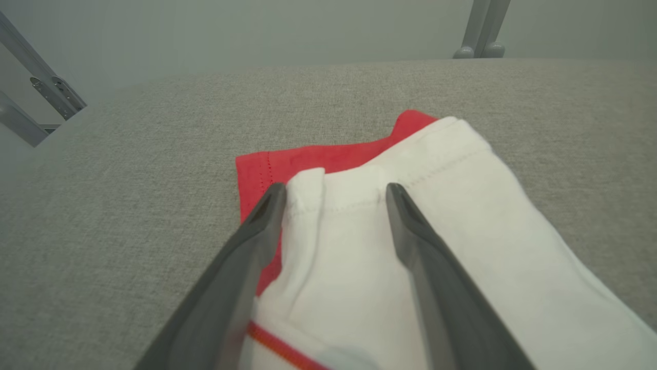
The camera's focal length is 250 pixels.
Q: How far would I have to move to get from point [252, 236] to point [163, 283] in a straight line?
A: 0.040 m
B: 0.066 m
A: B: 0.066 m
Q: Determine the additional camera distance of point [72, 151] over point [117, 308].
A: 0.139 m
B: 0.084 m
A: B: 0.084 m
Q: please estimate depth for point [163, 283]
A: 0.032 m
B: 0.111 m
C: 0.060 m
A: B: 0.111 m
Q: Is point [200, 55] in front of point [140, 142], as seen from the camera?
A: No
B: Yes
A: A: No
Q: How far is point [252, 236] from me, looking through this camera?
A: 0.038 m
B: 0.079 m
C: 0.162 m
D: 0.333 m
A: B: 0.079 m
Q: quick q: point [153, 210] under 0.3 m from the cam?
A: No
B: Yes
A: B: Yes
